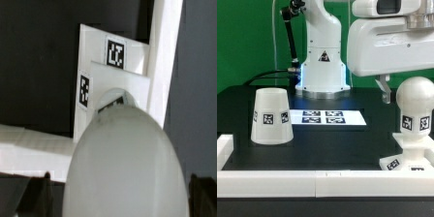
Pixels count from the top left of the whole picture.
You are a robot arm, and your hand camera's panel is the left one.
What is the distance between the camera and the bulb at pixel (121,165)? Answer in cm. roughly 6.2 cm
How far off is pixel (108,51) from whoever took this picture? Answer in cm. roughly 17.9 cm
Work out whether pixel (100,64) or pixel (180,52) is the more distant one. pixel (180,52)
